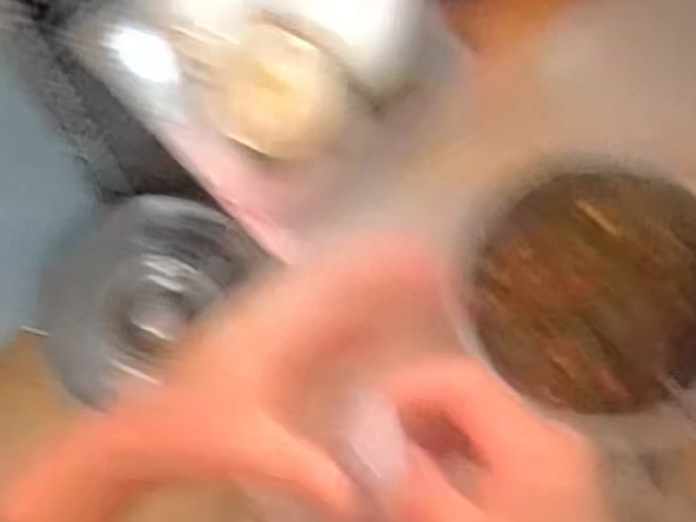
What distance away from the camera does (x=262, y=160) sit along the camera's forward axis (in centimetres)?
70.4

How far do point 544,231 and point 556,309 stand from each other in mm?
61

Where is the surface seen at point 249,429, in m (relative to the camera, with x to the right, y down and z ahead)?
(-0.043, 0.072, 0.378)

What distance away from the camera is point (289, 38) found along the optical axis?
0.705 metres

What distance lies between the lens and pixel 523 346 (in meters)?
0.651

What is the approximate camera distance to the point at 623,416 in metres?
0.648

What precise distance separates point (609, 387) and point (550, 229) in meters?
0.124

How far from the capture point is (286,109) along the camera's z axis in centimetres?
69.7

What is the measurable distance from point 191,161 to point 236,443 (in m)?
0.408

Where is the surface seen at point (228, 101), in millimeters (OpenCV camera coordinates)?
(-96, -123, 711)

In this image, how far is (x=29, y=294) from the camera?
138.7 centimetres

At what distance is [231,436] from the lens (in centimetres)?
37.4

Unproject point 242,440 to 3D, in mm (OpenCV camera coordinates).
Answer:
(-46, 76, 375)

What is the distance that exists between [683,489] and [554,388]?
0.108 m

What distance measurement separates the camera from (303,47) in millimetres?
700

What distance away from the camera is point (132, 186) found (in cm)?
113.9
